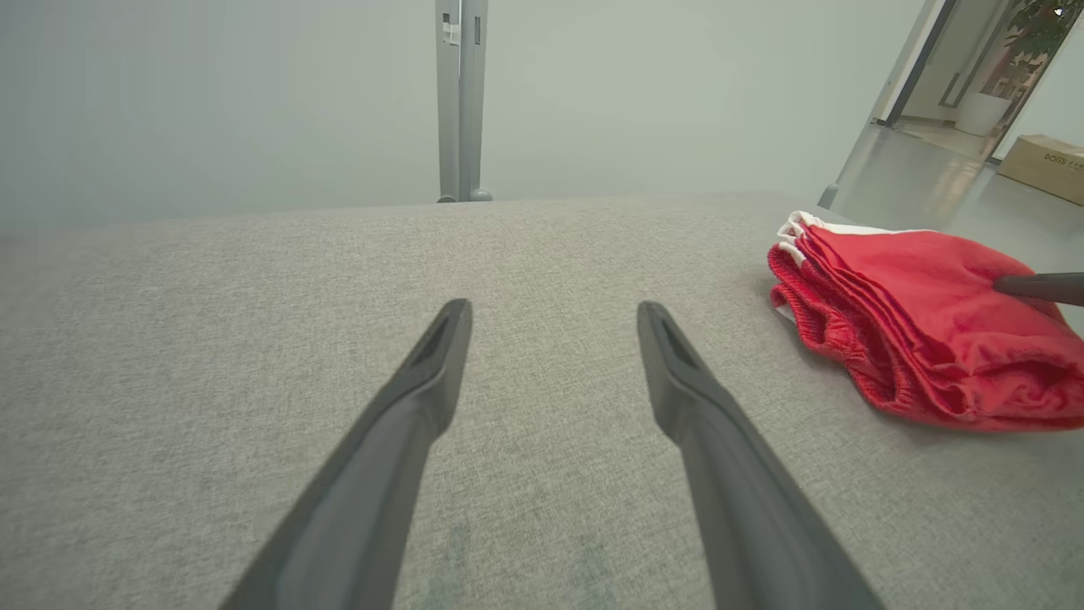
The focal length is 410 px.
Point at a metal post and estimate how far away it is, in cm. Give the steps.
Location: (468, 102)
Endpoints: (438, 101), (482, 100)
Size in pixels = √((482 - 438)² + (101 - 100)²) = 44 px
Real size ≈ 7.0 cm
Depth = focal length · real size / size in pixels = 410 · 7.0 / 44 = 65.2 cm
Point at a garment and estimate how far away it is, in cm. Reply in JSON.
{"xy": [923, 325], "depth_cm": 22.3}
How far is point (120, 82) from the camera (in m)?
0.46
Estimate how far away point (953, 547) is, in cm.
17.2
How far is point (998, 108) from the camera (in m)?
3.30
